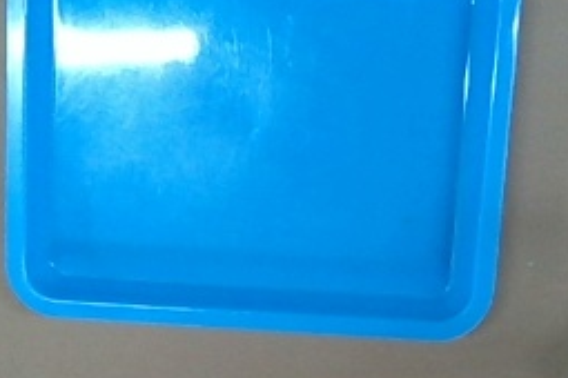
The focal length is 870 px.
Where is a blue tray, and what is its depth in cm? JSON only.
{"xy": [261, 116], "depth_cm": 59.9}
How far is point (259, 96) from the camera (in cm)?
59.7
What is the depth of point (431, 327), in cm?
58.7
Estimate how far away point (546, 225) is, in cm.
60.4
